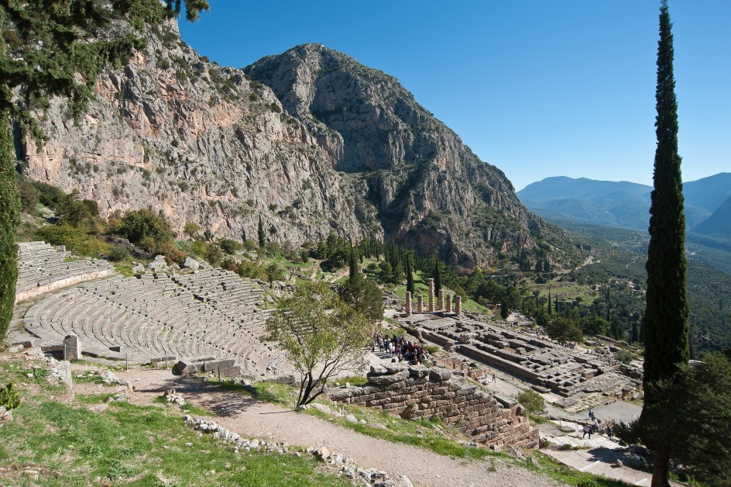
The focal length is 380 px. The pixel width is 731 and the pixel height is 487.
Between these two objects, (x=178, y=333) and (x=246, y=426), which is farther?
(x=178, y=333)

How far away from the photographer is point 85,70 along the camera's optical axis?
968 centimetres

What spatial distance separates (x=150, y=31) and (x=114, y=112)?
71.0 feet

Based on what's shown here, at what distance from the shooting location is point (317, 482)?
22.5 ft

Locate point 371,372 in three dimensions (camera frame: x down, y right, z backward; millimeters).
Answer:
(4741, 204, -14076)

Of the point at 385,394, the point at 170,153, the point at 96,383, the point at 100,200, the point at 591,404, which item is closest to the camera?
the point at 96,383

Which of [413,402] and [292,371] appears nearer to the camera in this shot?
[413,402]

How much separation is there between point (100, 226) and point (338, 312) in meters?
36.3

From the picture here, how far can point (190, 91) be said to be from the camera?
7408cm

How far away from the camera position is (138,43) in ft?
34.3

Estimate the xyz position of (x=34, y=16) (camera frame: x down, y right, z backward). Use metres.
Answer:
(-5.38, -7.87, -9.07)

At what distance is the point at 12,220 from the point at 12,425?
7871 millimetres

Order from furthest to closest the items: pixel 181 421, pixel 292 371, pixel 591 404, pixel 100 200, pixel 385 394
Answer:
pixel 100 200, pixel 591 404, pixel 292 371, pixel 385 394, pixel 181 421

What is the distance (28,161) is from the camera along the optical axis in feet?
139

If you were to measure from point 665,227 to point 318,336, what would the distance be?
44.4 feet

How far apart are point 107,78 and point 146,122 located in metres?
8.02

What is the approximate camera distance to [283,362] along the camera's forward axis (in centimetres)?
2152

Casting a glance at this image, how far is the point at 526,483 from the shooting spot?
8.49 meters

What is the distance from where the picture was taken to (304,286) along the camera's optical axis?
13.1m

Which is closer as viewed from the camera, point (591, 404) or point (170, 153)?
point (591, 404)

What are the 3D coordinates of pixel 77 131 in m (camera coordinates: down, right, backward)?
(-14.75, -38.08, -50.40)

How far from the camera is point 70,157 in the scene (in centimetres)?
4823

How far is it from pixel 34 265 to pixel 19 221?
1437 cm
